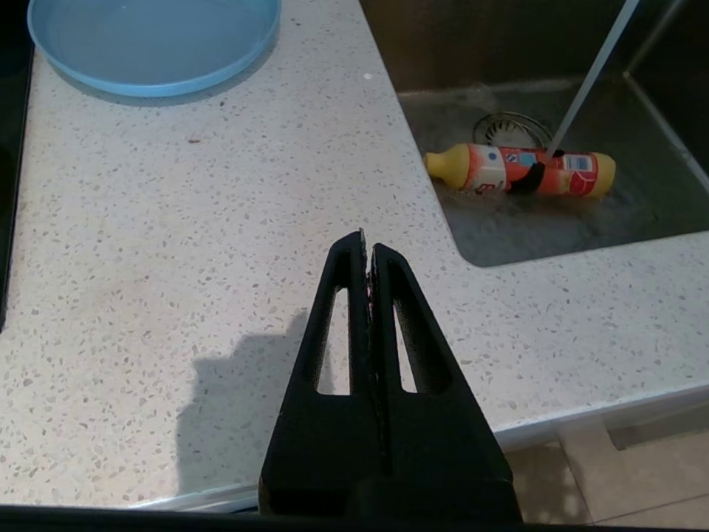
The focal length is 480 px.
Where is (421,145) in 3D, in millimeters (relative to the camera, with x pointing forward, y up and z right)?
(685, 168, 92)

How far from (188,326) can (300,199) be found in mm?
112

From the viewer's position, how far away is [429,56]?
2.220 feet

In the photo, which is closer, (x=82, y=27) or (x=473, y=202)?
(x=82, y=27)

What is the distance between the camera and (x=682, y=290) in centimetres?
33.4

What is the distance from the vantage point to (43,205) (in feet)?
0.954

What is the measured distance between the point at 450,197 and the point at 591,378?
1.255 ft

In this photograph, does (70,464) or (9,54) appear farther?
(9,54)

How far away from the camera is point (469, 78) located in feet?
2.400

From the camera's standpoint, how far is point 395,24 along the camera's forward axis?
0.621 meters

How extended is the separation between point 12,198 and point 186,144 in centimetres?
11.5

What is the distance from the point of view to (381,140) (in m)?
0.363

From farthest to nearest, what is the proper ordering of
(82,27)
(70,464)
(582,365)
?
(82,27) → (582,365) → (70,464)

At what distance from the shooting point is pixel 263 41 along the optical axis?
0.366 meters

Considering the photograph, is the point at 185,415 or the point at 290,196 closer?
the point at 185,415

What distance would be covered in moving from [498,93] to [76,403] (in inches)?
28.28

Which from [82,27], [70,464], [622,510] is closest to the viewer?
[70,464]

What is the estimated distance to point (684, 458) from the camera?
1170 mm

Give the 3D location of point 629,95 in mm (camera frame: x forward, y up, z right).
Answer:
(791, 266, 427)

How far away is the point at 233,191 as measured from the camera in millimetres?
318

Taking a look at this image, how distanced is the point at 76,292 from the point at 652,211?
69.6cm

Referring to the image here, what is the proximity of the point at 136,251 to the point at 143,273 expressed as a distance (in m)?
0.016

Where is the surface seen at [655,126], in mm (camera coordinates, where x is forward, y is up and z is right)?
(759, 208, 448)
